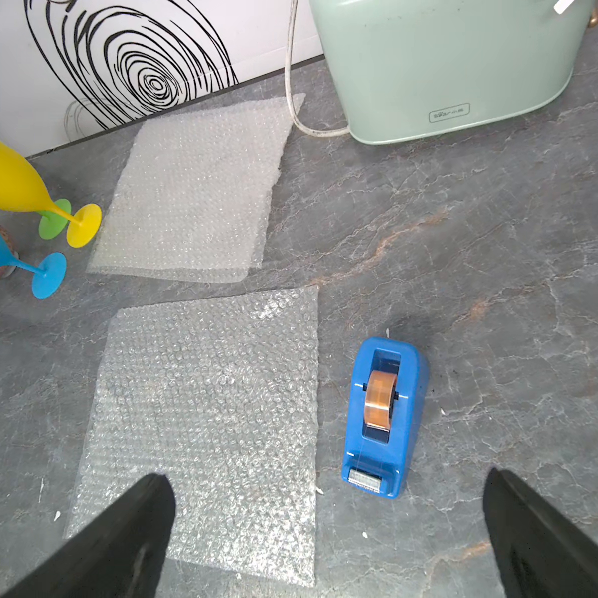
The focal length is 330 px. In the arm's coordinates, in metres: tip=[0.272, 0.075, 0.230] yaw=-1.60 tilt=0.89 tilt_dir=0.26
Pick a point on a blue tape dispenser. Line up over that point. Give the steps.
Blue tape dispenser: at (385, 414)
Spot straight below the gripper: (410, 459)
Error right in the picture: about -0.012 m
Error up in the picture: about 0.030 m
Picture right, in the arm's axes = (cos(yaw), sin(yaw)) = (cos(-1.60), sin(-1.60)) = (-0.029, -1.000)
Picture up, in the arm's axes = (-sin(yaw), cos(yaw)) = (1.000, -0.029)
Move = error right * picture right + error up * picture up = -0.012 * (-0.029, -1.000) + 0.030 * (1.000, -0.029) = (0.030, 0.011) m
New position = tip + move = (0.272, 0.075) + (0.030, 0.011) = (0.302, 0.086) m
Length of the move = sqrt(0.030^2 + 0.011^2) = 0.032 m
Lined up before moving (within 0.02 m)? 0.032 >= 0.02, so no
